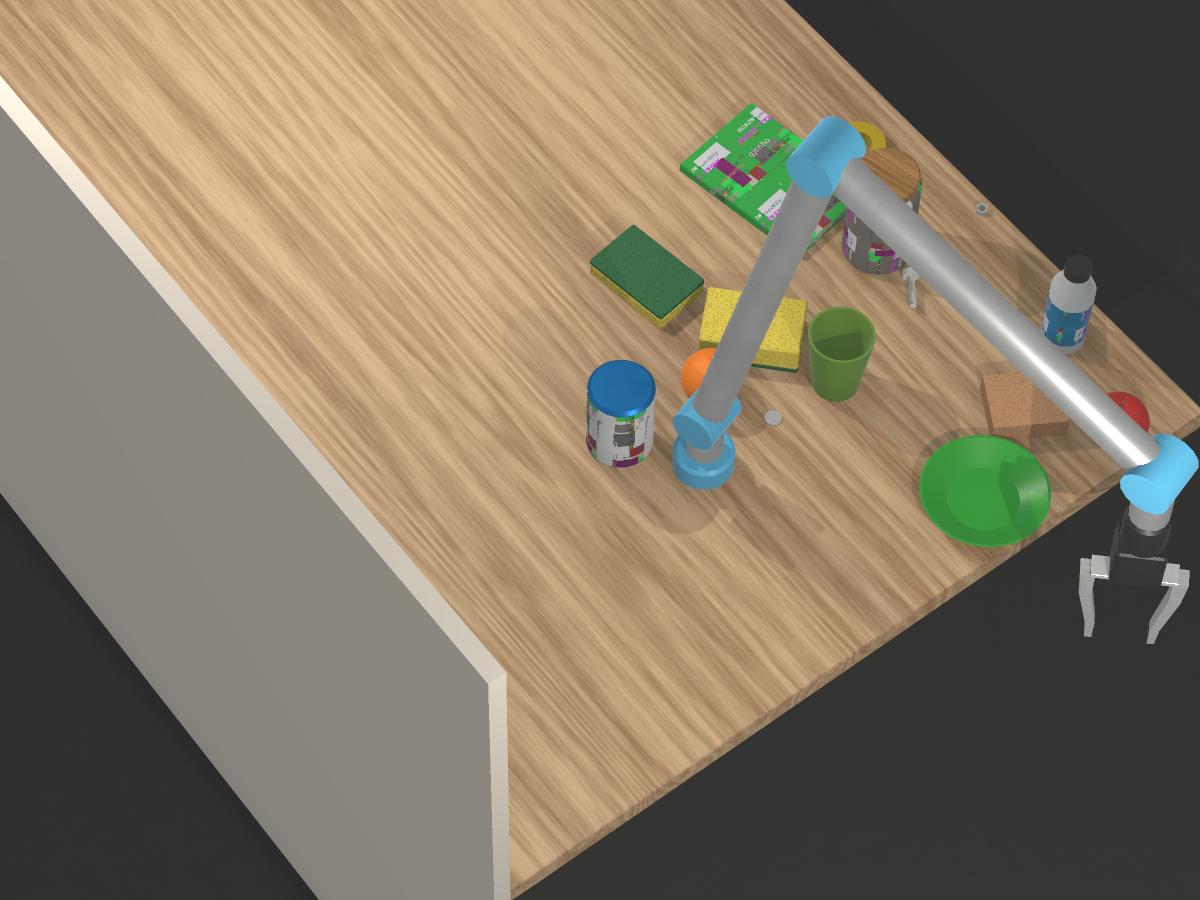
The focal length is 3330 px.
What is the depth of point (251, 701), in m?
3.778
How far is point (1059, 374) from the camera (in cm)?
309.4
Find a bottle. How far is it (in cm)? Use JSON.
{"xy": [1070, 305], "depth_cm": 366.9}
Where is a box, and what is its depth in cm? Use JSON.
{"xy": [1019, 408], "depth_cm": 367.4}
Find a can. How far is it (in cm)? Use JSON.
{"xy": [620, 413], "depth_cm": 356.7}
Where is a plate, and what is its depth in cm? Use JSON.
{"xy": [985, 491], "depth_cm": 364.4}
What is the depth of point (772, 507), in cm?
363.4
